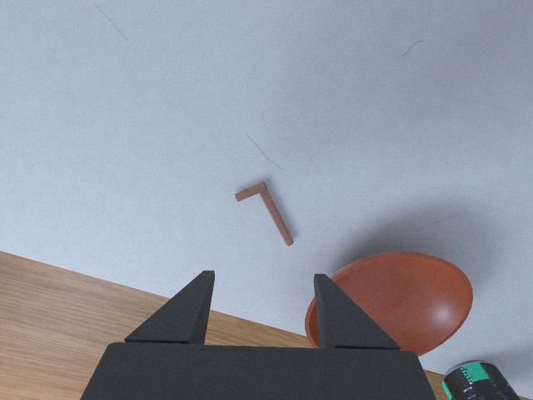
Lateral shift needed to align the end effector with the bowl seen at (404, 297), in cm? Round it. Right 11 cm
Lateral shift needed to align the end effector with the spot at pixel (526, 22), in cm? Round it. Right 12 cm
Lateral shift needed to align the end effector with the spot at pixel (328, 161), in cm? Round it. Right 4 cm
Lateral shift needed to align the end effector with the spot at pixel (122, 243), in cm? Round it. Left 10 cm
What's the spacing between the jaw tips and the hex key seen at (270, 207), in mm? 46 mm
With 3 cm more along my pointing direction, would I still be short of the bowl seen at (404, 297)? Yep
